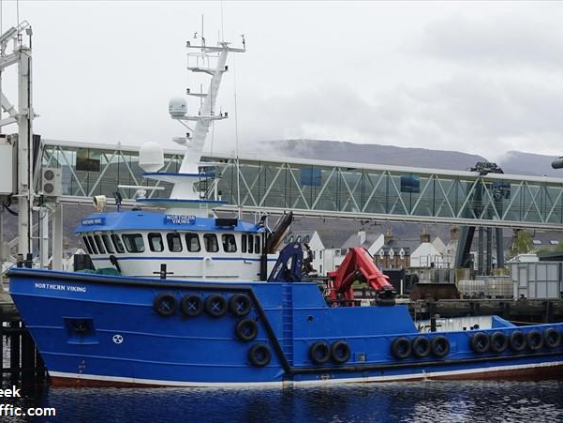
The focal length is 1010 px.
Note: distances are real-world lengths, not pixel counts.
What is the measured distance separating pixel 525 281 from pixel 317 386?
54.3ft

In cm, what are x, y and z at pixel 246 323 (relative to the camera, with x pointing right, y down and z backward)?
(-99, 319, -2884)

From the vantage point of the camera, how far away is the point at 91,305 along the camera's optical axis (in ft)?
91.0

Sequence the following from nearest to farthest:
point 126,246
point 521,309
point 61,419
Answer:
point 61,419 → point 126,246 → point 521,309

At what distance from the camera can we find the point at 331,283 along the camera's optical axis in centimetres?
3414

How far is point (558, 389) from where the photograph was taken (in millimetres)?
31581

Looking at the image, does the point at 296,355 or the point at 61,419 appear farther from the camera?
the point at 296,355

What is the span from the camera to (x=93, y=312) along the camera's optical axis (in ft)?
91.2

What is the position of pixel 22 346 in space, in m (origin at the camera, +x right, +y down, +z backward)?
(-8.33, 4.33, -32.45)

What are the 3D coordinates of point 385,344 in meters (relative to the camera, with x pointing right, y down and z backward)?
(3.22, 4.12, -31.15)

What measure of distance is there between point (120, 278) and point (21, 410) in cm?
434

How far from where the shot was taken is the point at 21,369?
31.9 metres

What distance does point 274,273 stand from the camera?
30349 millimetres

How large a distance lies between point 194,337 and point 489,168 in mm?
25348

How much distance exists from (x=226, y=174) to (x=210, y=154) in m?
1.44

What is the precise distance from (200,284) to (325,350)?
14.2ft

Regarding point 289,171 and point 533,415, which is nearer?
point 533,415

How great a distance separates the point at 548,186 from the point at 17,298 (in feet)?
94.8

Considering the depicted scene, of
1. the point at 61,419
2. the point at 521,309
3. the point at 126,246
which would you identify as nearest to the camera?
the point at 61,419

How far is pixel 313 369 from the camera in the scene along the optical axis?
29.9m

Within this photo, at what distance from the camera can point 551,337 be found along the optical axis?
114 ft

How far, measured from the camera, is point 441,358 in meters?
32.1
